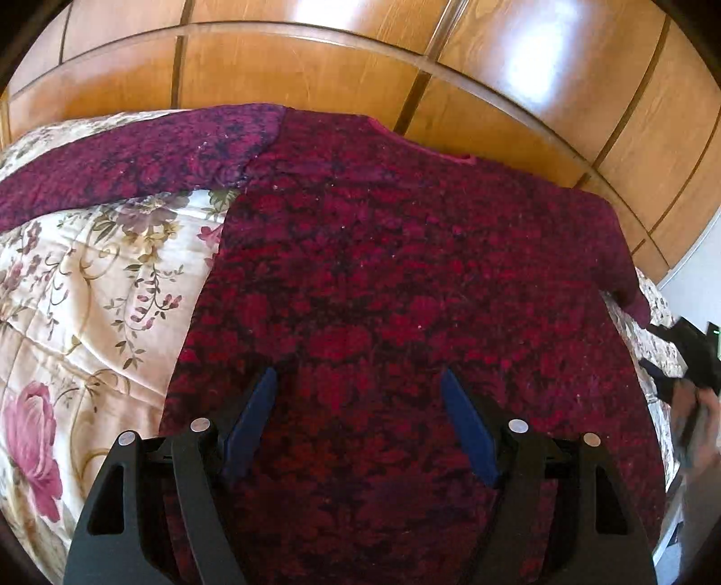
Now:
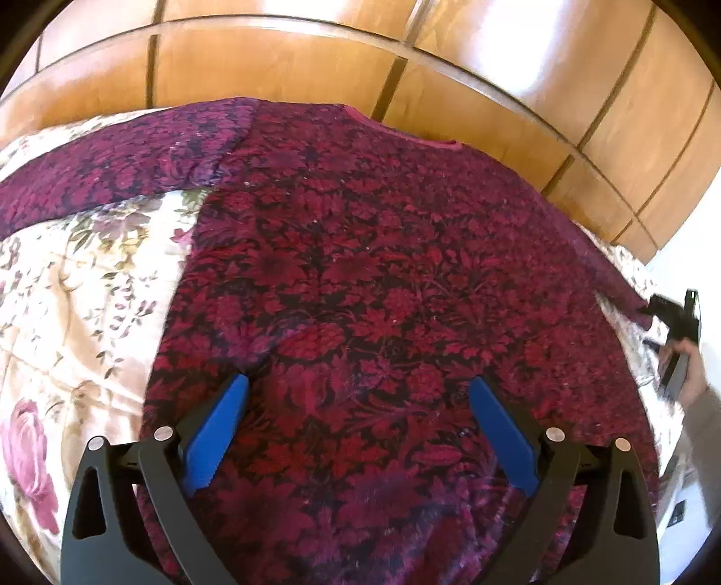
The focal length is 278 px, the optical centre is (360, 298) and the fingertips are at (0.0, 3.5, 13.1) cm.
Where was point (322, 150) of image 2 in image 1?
[348, 159]
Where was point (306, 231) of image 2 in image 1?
[334, 237]
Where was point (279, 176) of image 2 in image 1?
[307, 182]
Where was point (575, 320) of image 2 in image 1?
[587, 335]
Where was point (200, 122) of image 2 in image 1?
[227, 124]
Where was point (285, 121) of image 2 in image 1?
[311, 129]
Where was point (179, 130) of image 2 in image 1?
[205, 131]
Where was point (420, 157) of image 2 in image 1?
[441, 171]
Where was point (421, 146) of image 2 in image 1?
[442, 161]
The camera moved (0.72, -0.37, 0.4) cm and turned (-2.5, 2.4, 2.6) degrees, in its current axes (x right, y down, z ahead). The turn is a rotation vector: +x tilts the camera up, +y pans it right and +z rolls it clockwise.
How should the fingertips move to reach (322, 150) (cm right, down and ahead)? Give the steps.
Match in image 1: (348, 159)
Lens distortion: too large to triangulate
Estimated depth ≈ 20.7 cm
Right of the camera ≈ -3.2 cm
Down from the camera ≈ -12.4 cm
From the fingertips = (right, down, depth) - fingertips = (-3.2, -12.4, 20.7) - (0.0, 3.5, 13.1) = (-3.2, -15.9, 7.6) cm
Would the fingertips close on that exact spot? no
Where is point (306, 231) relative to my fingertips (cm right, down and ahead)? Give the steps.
Match in image 1: (334, 237)
Lens distortion: too large to triangulate
Estimated depth ≈ 15.3 cm
Right of the camera = (x - centre x) · depth / focal length = (306 - 360) · 15.3 / 278 = -3.0 cm
Down from the camera = (y - centre y) · depth / focal length = (231 - 298) · 15.3 / 278 = -3.7 cm
From the fingertips = (right, down, depth) - fingertips = (-3.0, -3.7, 15.3) - (0.0, 3.5, 13.1) = (-3.0, -7.2, 2.2) cm
Would the fingertips close on that exact spot? no
